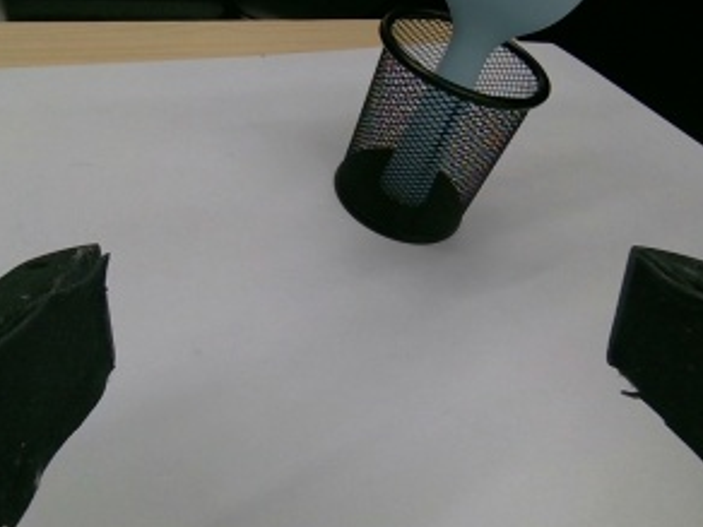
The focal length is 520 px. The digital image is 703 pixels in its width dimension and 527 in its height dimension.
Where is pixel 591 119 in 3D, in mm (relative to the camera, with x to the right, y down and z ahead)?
(226, -137, 504)

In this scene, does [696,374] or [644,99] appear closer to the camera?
[696,374]

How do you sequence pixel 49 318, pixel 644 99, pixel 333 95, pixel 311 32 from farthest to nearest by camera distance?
pixel 644 99 → pixel 311 32 → pixel 333 95 → pixel 49 318

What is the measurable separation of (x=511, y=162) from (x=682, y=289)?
34.3cm

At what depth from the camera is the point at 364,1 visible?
45.59 inches

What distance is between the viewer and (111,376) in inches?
7.89

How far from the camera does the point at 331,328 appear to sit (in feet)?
0.818

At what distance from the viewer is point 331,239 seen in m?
0.290

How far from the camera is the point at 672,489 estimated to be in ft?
0.807

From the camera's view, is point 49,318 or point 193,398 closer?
point 49,318

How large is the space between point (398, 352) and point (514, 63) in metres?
0.169

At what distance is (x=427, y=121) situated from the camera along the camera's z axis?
251mm

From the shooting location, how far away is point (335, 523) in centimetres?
19.0

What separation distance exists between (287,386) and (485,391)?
9.6 centimetres

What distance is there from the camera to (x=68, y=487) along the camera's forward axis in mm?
171

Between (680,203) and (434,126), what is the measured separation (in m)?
0.299

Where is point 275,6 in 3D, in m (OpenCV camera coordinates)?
(-0.151, -0.509, 1.023)
